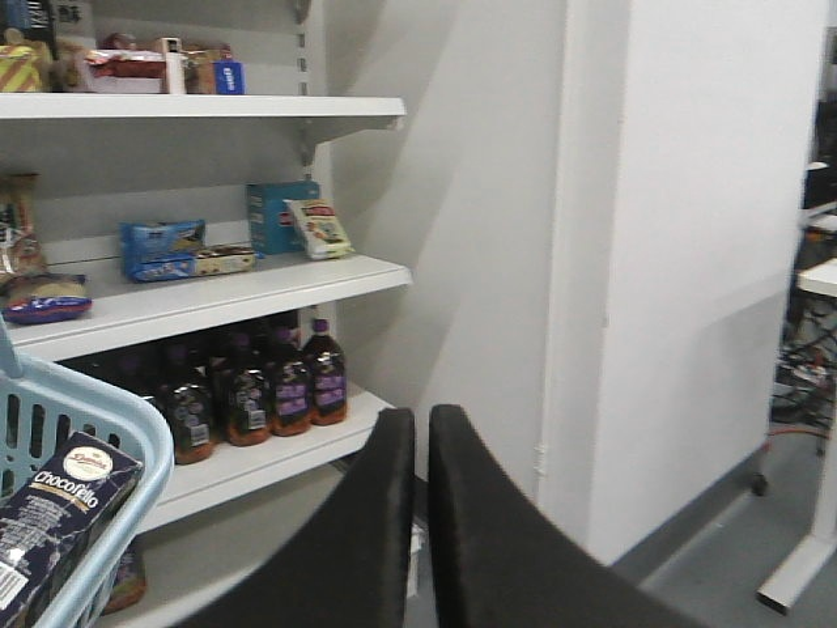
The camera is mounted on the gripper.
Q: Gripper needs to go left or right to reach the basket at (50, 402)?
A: left
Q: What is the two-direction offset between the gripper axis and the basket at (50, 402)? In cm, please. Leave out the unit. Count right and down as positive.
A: (-22.3, 13.6)
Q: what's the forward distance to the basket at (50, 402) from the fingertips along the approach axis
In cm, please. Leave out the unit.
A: 25.3
